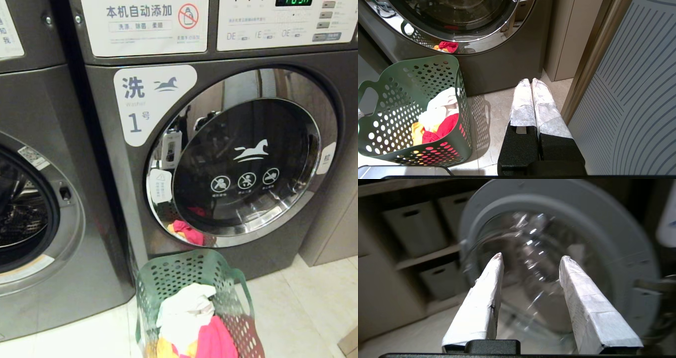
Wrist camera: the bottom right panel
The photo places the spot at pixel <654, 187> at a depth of 23 centimetres.
